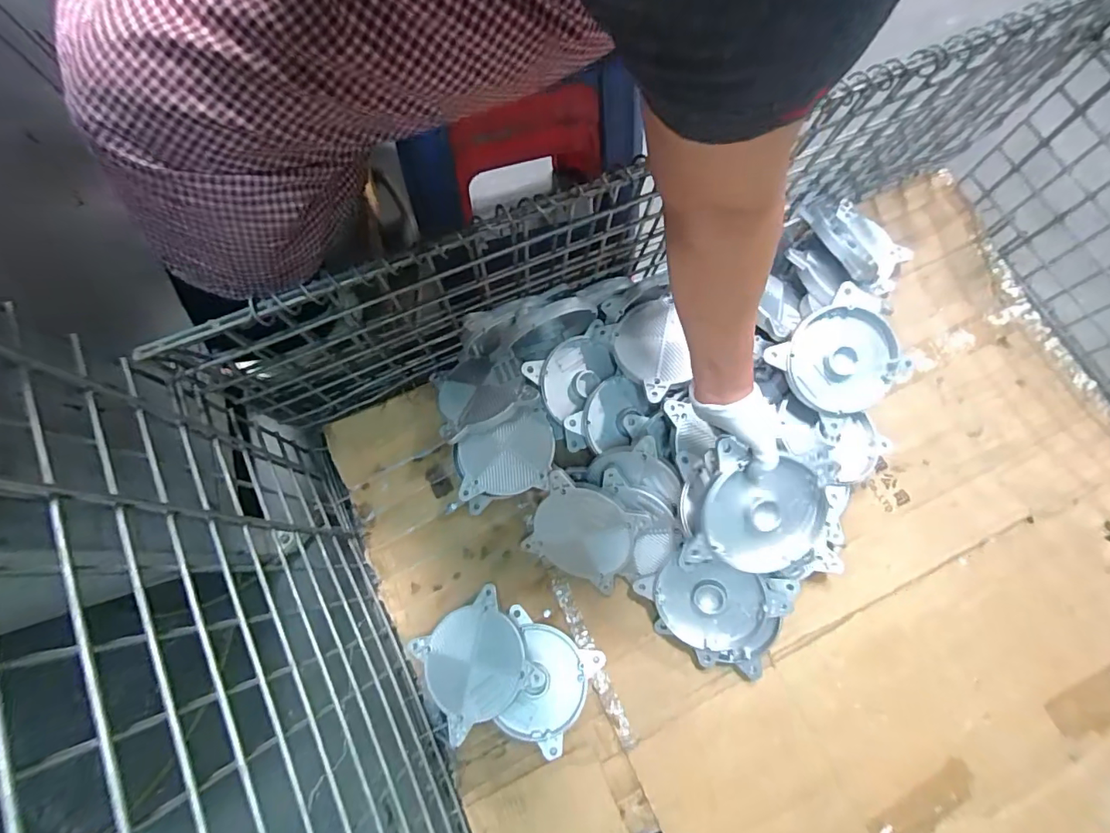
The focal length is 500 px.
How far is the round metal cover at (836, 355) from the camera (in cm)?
66.3
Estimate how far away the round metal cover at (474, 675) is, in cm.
66.9
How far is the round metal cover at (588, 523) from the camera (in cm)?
69.1
